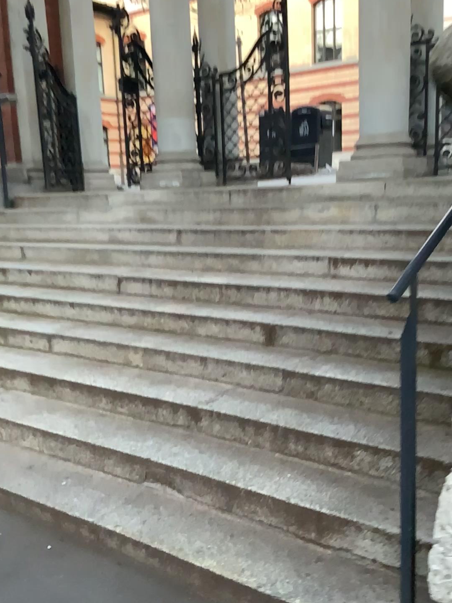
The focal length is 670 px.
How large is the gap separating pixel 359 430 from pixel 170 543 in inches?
34.8

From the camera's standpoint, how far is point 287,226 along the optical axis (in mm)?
4750

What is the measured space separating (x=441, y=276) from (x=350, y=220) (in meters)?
1.09

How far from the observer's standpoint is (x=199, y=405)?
320cm

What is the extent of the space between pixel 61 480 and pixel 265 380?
3.52 ft

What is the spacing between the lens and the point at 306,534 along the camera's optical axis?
243 cm

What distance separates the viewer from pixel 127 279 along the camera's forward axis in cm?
470

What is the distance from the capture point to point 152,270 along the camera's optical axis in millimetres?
4666

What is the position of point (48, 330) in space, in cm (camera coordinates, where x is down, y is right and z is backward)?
(19, -115, -436)

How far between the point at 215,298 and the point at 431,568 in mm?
2549

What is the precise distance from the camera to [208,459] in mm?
2864

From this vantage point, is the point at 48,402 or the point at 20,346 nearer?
the point at 48,402

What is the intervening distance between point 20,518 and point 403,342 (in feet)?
5.78

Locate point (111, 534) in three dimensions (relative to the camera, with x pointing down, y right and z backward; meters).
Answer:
(0.91, -0.45, -2.60)

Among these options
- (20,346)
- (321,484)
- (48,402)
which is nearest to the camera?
(321,484)

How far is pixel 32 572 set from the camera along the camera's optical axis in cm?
246

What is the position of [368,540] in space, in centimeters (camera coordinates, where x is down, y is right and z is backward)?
(83, 50, -232)

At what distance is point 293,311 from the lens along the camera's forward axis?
3.71 m

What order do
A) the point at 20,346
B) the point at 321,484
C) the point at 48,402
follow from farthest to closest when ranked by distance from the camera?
1. the point at 20,346
2. the point at 48,402
3. the point at 321,484

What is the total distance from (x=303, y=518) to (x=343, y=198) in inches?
119

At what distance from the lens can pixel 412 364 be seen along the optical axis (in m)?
2.43
